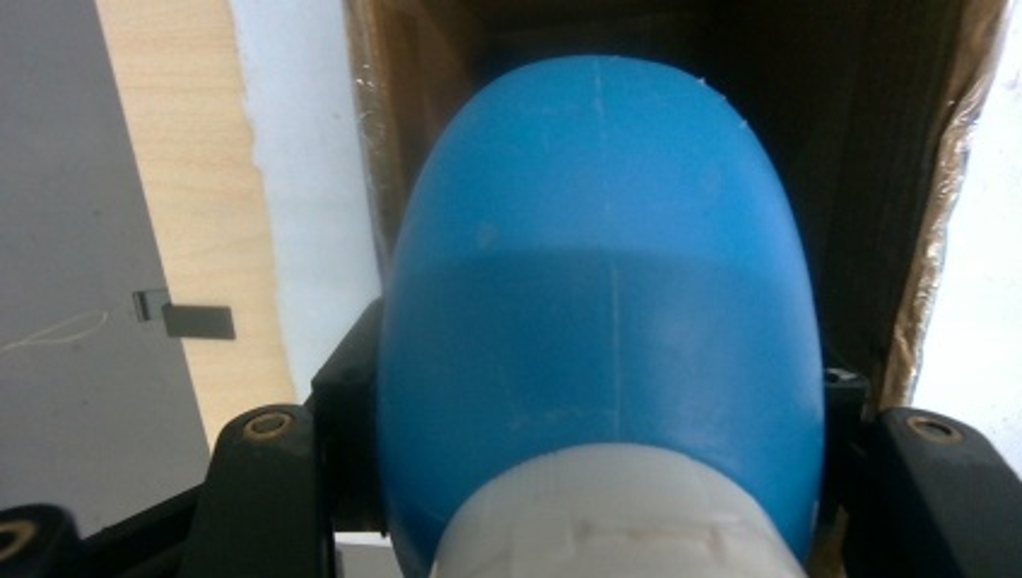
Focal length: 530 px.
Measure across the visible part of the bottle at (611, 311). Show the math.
Real size ≈ 5.9 cm
Opposite edges: (385, 321), (813, 304)
Size in pixels = √((813 − 385)² + (321 − 304)²) = 428 px
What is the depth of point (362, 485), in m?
0.08
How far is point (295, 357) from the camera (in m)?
0.30
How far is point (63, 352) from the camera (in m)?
1.10
